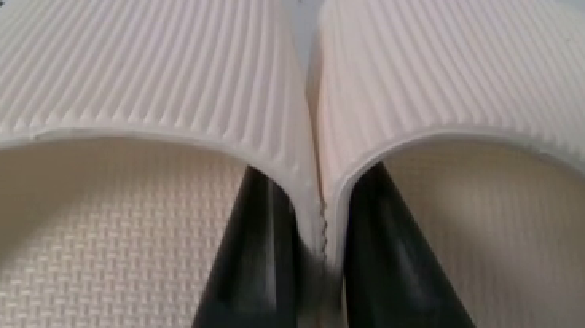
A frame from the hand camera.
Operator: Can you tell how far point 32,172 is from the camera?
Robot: About 13.7cm.
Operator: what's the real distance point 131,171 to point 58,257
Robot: It comes to 2.9cm.
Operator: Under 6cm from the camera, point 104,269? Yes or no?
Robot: No.
